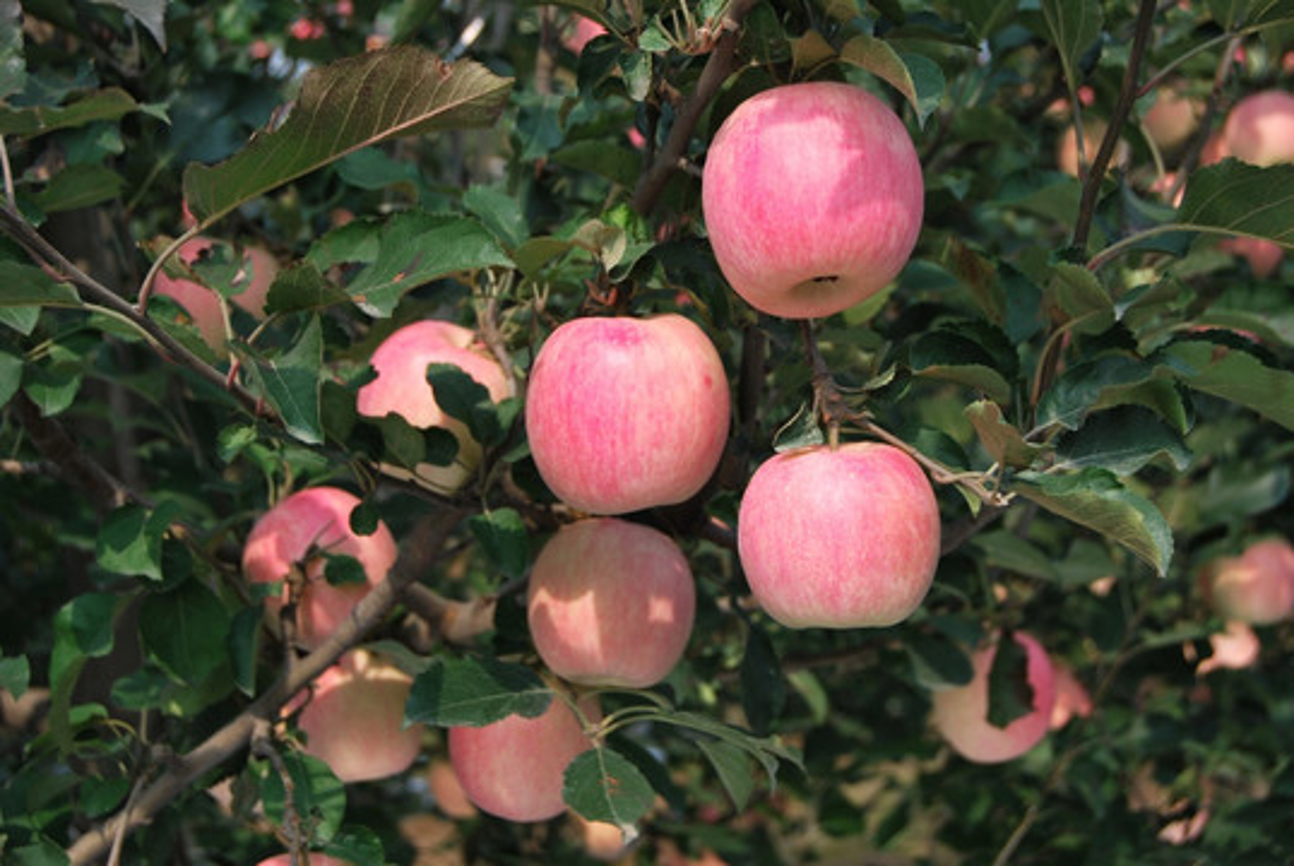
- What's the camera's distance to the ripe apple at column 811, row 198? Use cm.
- About 67.0 cm.
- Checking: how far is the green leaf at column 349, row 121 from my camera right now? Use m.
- About 0.684 m.
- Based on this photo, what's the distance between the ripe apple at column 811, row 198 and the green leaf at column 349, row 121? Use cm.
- About 15.8 cm.
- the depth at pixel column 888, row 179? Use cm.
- About 67.7 cm.
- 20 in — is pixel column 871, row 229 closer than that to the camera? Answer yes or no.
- No.
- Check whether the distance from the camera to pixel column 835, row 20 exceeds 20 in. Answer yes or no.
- Yes.
